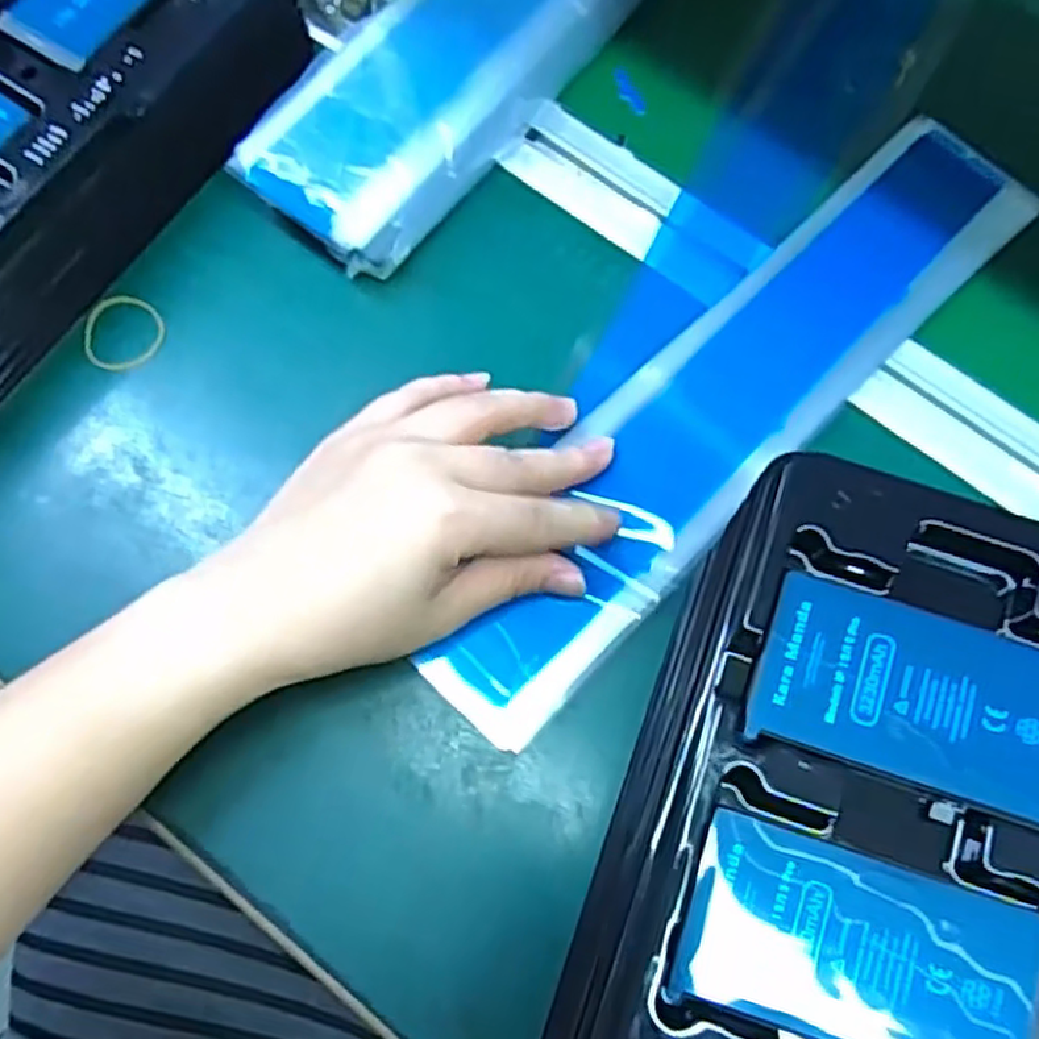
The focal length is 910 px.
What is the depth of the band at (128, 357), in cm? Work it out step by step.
Endpoints: (81, 334), (166, 334)
Actual size ≈ 3.5 cm
Size in the image = 166 - 81 = 85 px
Depth = focal length × actual size / size in the image = 910 × 3.5 / 85 = 37.5 cm
